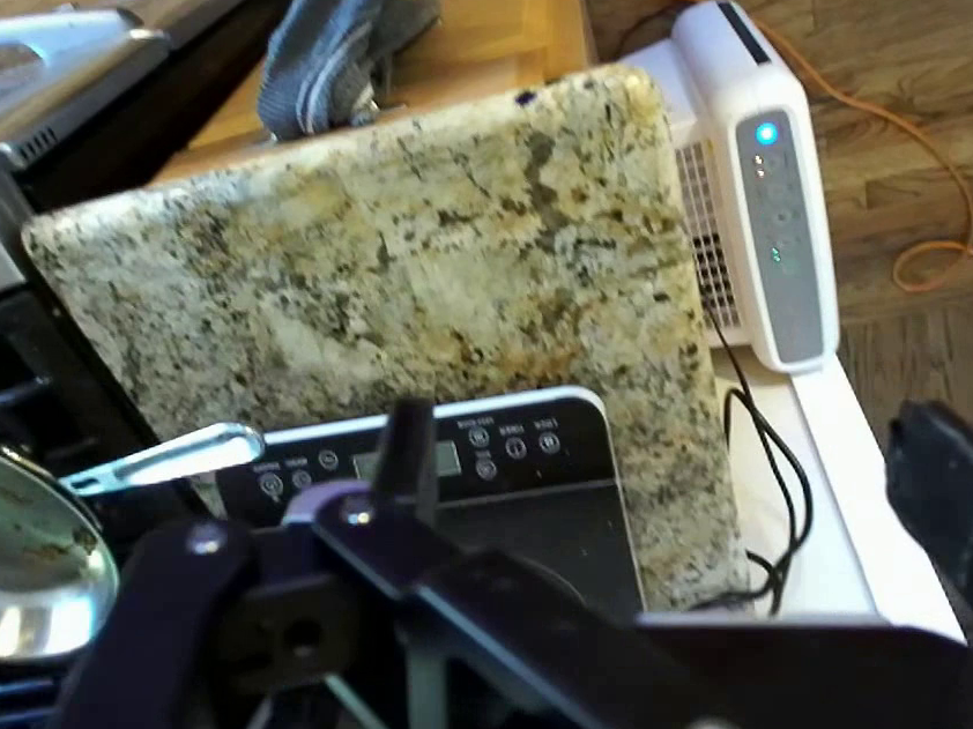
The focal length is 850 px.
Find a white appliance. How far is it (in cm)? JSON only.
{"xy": [718, 68], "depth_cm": 107.6}
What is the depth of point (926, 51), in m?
1.434
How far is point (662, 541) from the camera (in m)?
0.730
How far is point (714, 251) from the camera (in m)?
1.144
